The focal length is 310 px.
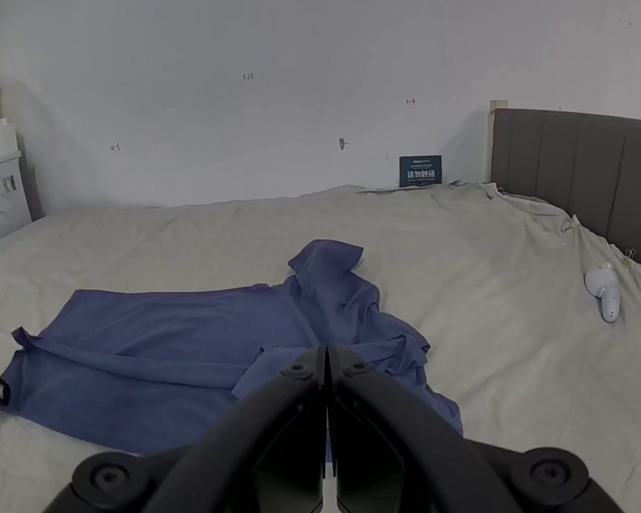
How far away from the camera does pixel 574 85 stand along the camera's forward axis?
94.5 cm

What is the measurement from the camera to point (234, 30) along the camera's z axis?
91.5 cm

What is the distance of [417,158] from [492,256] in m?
0.694

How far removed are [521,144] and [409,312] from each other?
29.33 inches

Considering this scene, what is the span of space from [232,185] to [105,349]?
2.928ft

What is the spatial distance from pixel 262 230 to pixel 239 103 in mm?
573

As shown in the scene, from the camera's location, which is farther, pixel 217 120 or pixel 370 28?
pixel 217 120

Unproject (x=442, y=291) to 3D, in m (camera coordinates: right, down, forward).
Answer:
(0.196, 0.061, 0.480)

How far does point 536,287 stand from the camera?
443 mm

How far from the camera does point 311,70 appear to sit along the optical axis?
38.87 inches

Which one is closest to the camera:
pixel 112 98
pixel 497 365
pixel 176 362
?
pixel 497 365

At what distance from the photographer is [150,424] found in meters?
0.293

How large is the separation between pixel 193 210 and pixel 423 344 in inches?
35.55

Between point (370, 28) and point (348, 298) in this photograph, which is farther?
point (370, 28)

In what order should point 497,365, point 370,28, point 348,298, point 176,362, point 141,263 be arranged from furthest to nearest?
point 370,28, point 141,263, point 348,298, point 176,362, point 497,365

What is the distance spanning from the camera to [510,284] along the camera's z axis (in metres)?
0.464

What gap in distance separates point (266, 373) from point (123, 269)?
18.90 inches

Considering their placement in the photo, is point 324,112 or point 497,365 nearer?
point 497,365

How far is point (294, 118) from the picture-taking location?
42.00 inches

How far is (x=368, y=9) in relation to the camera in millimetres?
878

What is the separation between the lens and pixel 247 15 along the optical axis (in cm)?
88.8

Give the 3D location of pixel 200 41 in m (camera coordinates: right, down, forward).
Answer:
(-0.471, -0.794, 0.930)

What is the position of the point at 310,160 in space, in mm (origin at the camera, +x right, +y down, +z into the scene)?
(-39, -361, 1135)
